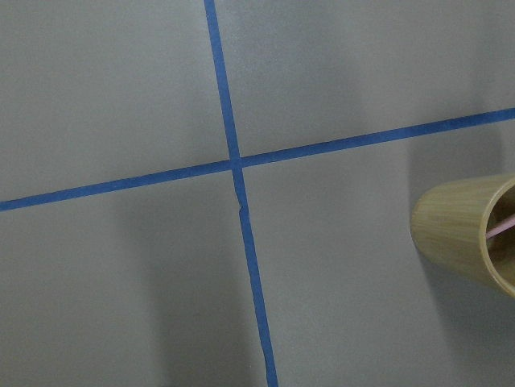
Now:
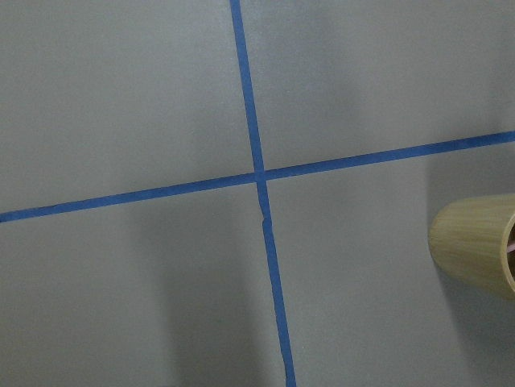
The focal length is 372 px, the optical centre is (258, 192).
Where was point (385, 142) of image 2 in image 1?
[365, 125]
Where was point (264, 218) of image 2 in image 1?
[241, 206]
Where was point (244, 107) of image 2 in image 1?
[217, 91]
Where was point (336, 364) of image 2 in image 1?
[318, 355]
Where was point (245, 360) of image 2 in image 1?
[224, 353]
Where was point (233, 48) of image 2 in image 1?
[205, 29]
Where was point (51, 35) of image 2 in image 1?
[13, 18]
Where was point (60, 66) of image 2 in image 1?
[24, 52]
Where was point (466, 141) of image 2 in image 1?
[448, 123]
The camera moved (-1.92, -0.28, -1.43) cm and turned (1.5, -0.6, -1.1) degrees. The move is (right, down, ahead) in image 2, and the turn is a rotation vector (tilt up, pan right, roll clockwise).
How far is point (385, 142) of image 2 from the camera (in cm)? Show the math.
Same point in image 1: (365, 125)
Lens distortion: small
With the camera's turn undone = (365, 125) rotated by (-1.5, 0.6, 1.1) degrees = (370, 137)
Shift in x = 370 − 385 = -15 px
Pixels from centre = 370 − 258 = 112 px
Depth = (focal length × move right − pixels from centre × move ahead) / shift = (372 × (-1.92) − 112 × (-1.43)) / (-15) = (-714.24 − (-160.16)) / (-15) = -554.08 / (-15) = 36.9 cm
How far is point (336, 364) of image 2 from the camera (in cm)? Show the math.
Same point in image 1: (318, 355)
Lens distortion: small
With the camera's turn undone = (318, 355) rotated by (-1.5, 0.6, 1.1) degrees = (319, 368)
Shift in x = 319 − 336 = -17 px
Pixels from centre = 319 − 258 = 61 px
Depth = (focal length × move right − pixels from centre × move ahead) / shift = (372 × (-1.92) − 61 × (-1.43)) / (-17) = (-714.24 − (-87.23)) / (-17) = -627.01 / (-17) = 36.9 cm
